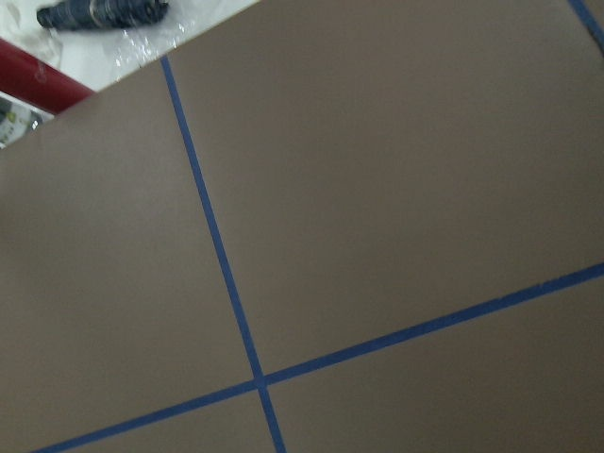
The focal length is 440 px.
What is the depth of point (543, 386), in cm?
35.0
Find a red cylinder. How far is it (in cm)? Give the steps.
Pixel: (28, 81)
Endpoints: (26, 102), (47, 65)
Apparent size = sqrt((47 - 26)**2 + (102 - 65)**2) = 43 px
Actual size ~ 5.7 cm
Depth = focal length * actual size / apparent size = 440 * 5.7 / 43 = 58.3 cm
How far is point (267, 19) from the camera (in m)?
0.51
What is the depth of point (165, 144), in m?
0.53
